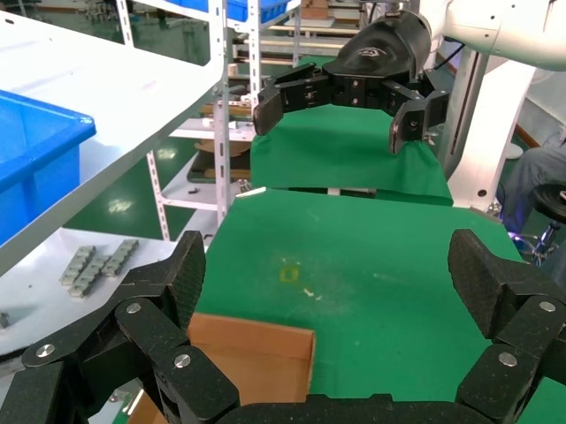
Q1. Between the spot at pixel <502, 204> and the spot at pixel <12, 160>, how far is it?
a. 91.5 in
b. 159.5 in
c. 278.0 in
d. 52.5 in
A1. a. 91.5 in

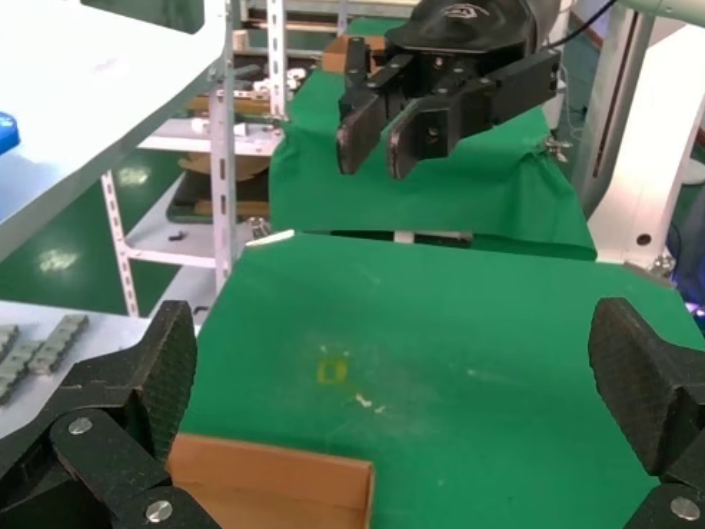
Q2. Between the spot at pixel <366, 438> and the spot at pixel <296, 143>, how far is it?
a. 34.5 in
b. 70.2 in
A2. a. 34.5 in

